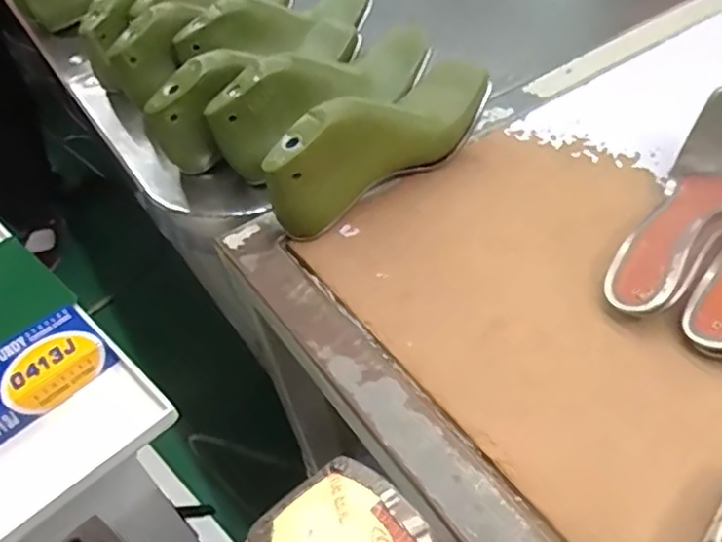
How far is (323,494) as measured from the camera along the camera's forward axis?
295 mm

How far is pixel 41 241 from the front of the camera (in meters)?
1.625

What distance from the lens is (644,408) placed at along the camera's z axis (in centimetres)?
37.9

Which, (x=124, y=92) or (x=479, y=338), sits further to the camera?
(x=124, y=92)

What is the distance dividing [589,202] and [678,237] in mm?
90

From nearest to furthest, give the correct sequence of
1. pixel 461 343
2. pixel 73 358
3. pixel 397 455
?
pixel 397 455, pixel 461 343, pixel 73 358

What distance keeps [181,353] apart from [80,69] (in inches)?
37.63

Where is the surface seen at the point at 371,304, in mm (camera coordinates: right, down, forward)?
(8, 25, 468)

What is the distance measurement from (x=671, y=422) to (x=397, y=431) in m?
0.166

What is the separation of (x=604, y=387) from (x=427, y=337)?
0.394 feet

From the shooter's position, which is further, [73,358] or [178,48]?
[178,48]

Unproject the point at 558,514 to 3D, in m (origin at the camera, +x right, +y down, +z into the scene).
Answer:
(0.110, 0.135, 0.345)

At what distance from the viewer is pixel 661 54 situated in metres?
0.665

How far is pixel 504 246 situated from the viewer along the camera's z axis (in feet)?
1.595

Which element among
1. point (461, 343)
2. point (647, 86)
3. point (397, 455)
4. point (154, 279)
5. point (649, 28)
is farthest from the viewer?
point (154, 279)

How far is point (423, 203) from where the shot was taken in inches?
21.32

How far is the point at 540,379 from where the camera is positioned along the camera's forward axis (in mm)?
399

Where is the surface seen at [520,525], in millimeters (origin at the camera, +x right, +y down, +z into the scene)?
(87, 138, 339)

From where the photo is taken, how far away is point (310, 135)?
47.6cm

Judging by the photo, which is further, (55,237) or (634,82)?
(55,237)

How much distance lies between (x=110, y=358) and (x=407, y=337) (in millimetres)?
292

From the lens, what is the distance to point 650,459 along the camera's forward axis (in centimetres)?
35.7

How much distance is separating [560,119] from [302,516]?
1.494 feet
